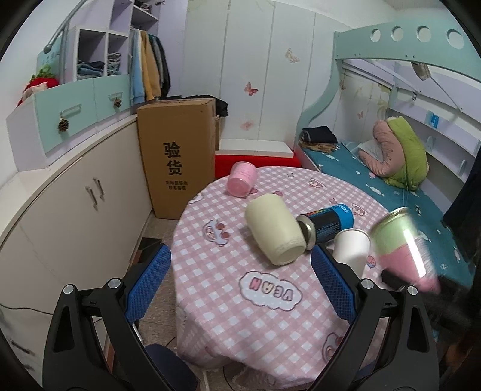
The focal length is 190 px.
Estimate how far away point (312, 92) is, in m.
1.444
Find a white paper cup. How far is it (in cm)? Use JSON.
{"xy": [350, 249], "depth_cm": 23.4}
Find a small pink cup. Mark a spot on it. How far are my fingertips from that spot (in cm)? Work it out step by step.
Where the fingertips would meet: pixel (240, 241), depth ~ 13.1 cm
Small pink cup: pixel (242, 179), depth ~ 39.8 cm
Forward = object depth - fingertip depth = 39.8 - 13.1 = 26.7 cm
Right of the fingertips ~ 0.4 cm
Down from the fingertips ~ -6.6 cm
Straight-line distance = sqrt(forward**2 + right**2 + down**2) = sqrt(26.7**2 + 0.4**2 + (-6.6)**2) = 27.5 cm
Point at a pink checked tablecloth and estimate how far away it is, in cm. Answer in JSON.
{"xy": [240, 300], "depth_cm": 22.4}
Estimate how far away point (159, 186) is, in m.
1.143
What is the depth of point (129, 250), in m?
0.898
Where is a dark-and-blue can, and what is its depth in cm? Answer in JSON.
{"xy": [329, 222], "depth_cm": 28.1}
